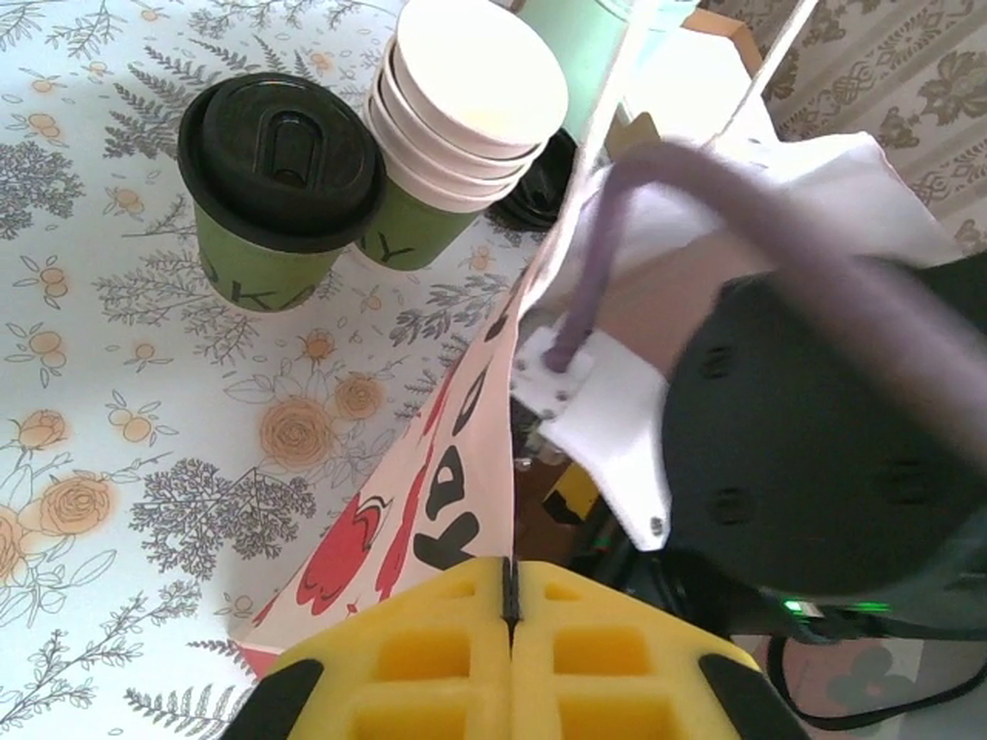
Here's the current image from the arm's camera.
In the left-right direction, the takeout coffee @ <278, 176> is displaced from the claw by 0.096 m left.
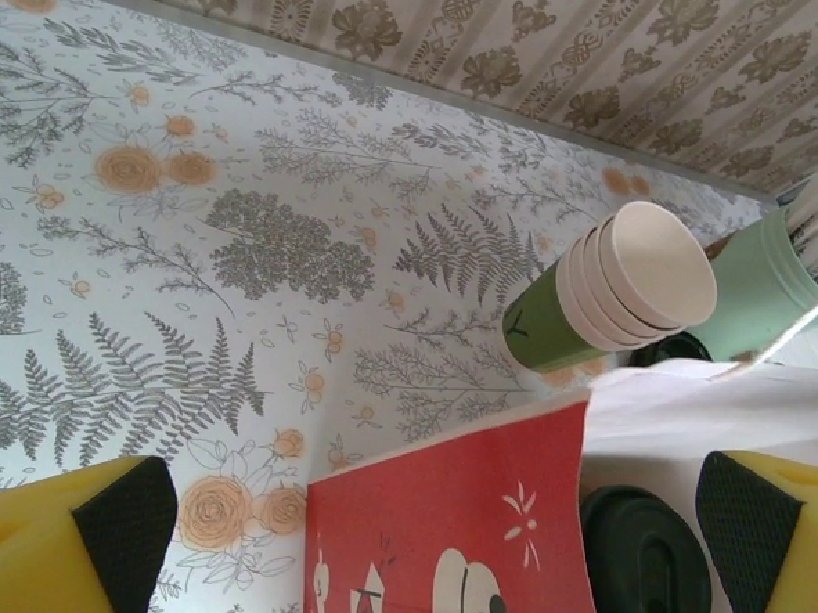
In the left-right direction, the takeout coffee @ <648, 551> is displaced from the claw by 0.115 m right.
